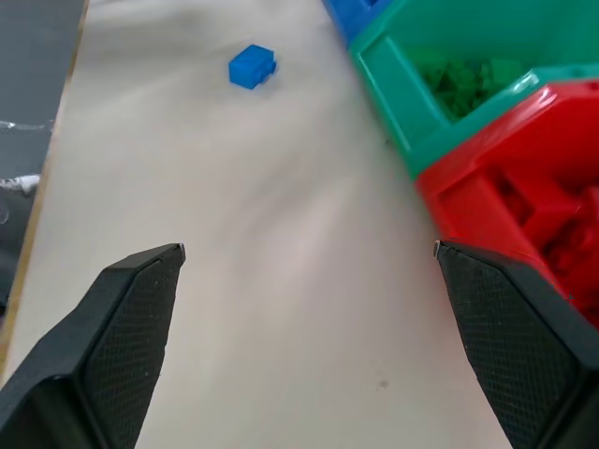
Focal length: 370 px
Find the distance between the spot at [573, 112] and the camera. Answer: 15.3 cm.
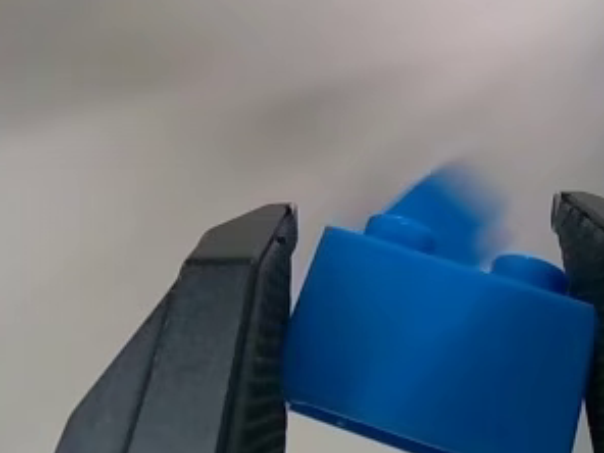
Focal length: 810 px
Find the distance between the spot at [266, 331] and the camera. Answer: 7.9 cm.
